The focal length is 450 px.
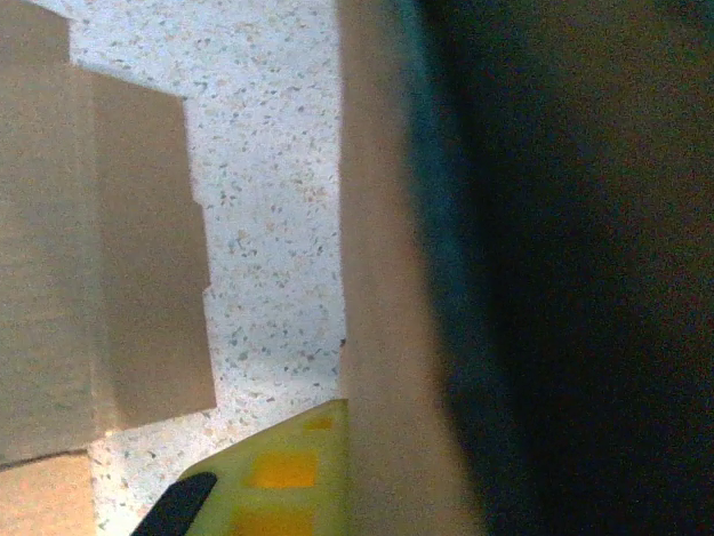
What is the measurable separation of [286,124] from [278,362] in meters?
0.115

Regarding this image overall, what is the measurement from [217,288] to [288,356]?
0.136ft

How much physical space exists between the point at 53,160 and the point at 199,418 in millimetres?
111

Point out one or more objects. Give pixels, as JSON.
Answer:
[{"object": "box wall", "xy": [386, 335]}]

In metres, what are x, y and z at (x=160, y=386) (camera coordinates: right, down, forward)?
(-0.072, 0.044, 0.163)

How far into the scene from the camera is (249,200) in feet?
0.662

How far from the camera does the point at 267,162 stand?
8.26 inches

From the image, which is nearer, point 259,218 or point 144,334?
point 144,334

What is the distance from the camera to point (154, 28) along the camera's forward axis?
20.4 cm

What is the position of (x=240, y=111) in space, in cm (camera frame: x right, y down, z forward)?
(-5.5, -7.5, 21.1)

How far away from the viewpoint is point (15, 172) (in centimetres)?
15.5

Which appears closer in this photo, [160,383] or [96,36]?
[160,383]

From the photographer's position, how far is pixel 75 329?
0.149 meters

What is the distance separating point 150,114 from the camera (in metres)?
0.189

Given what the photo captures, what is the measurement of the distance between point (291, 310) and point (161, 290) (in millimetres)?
54

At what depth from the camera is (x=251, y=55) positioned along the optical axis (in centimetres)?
22.1

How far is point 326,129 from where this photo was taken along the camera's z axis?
227 mm

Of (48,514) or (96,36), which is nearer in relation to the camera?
(48,514)
